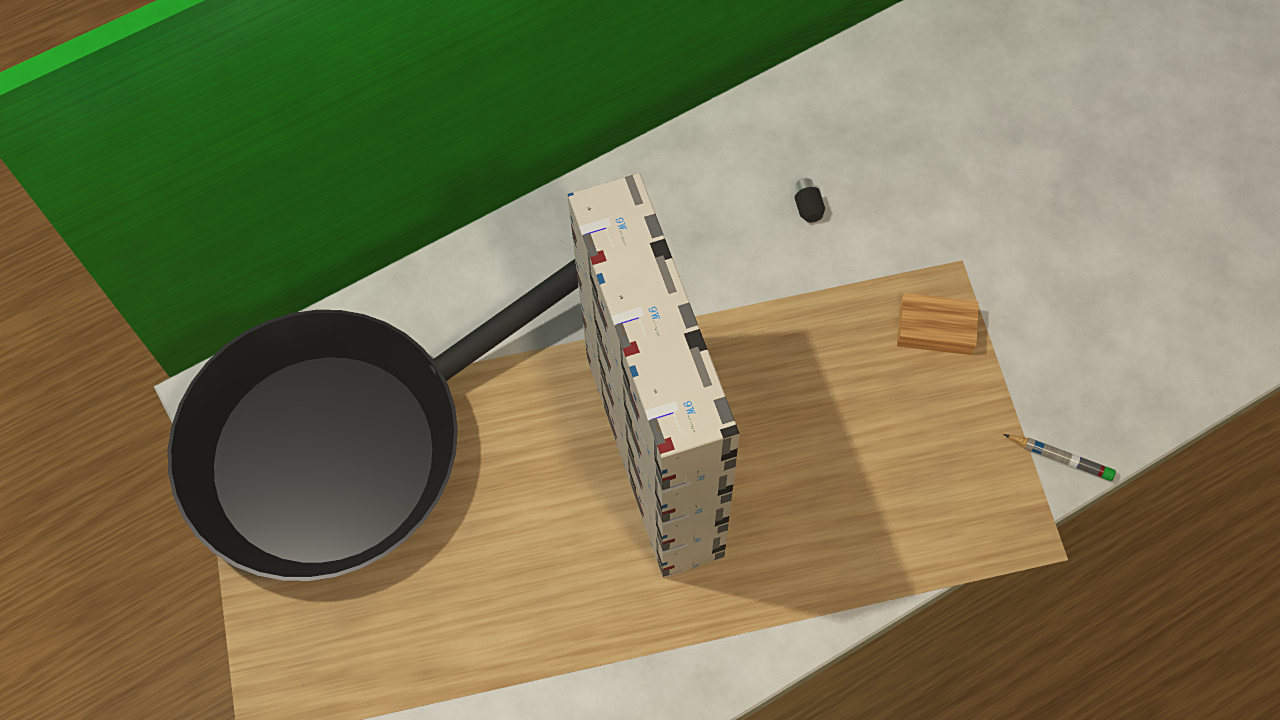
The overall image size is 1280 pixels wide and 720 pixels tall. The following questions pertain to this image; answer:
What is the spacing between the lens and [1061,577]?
2072 millimetres

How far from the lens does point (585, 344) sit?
127.8 centimetres

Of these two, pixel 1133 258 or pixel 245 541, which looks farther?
pixel 1133 258

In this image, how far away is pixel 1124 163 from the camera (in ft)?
4.53

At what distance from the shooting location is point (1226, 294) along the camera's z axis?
132.3 centimetres

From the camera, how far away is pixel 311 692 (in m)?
1.19

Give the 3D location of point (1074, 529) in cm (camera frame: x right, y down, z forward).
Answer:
(61.2, 23.9, 210.0)

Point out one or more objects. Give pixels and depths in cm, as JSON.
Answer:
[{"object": "box", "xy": [654, 374], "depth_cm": 98.8}, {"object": "plug", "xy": [809, 200], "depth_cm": 134.2}]

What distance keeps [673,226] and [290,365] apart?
36.4cm

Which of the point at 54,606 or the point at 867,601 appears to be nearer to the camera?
the point at 867,601

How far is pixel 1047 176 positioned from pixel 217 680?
4.288 ft

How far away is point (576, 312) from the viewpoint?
1326 mm

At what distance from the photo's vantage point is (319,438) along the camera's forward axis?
1277 mm

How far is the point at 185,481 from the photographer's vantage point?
1232mm

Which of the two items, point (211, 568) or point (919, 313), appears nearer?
point (919, 313)

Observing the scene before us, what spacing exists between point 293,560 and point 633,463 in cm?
30.0

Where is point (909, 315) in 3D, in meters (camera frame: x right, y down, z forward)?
(0.234, -0.039, 1.295)

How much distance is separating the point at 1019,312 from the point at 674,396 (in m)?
0.47
